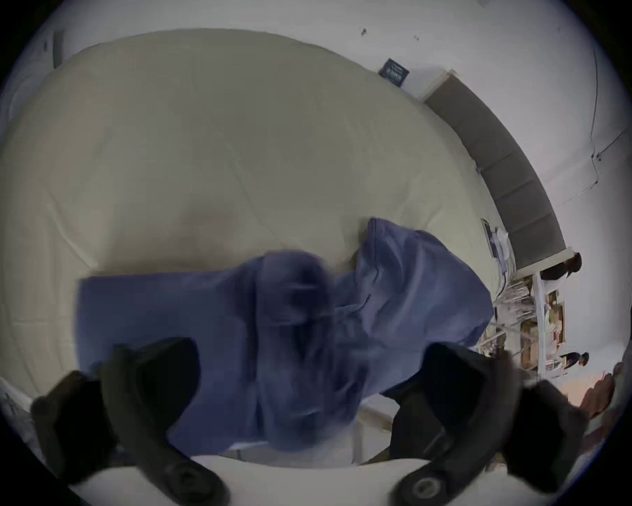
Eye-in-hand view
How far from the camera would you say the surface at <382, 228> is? 21.7 cm.
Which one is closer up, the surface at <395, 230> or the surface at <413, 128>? The surface at <395, 230>.
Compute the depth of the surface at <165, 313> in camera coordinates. 11.3 cm.
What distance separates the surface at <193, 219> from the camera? 14.4 cm.
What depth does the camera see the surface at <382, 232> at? 21.3 cm.
